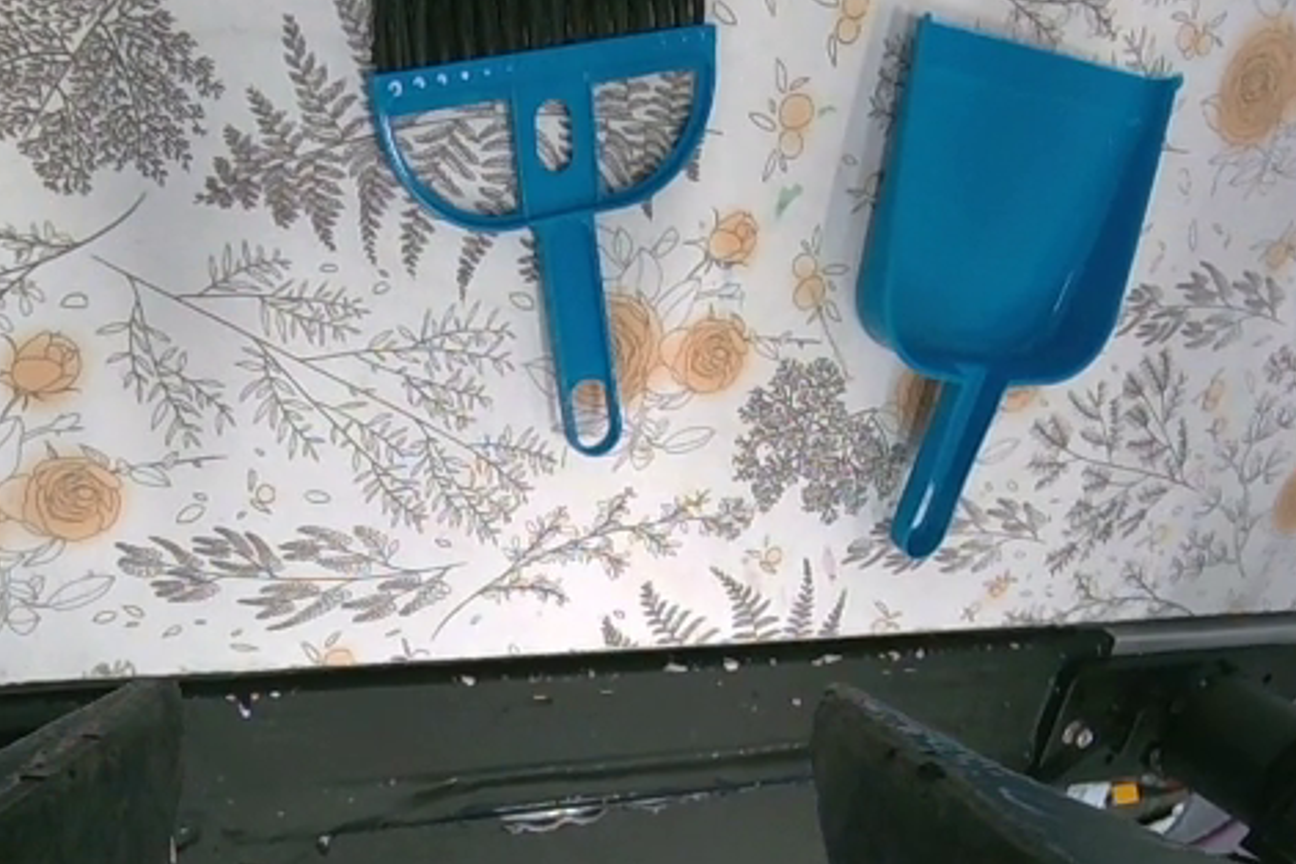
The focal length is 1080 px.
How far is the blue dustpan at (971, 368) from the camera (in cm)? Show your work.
Physical size ≈ 18.4 cm
Opposite edges: (926, 554), (1048, 54)
Apparent size = sqrt((1048 - 926)^2 + (554 - 54)^2) = 515 px
Distance from the camera = focal length * physical size / apparent size = 1080 * 18.4 / 515 = 38.6 cm
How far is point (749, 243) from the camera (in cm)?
36.1
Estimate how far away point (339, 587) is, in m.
0.36
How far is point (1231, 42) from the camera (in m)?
0.40
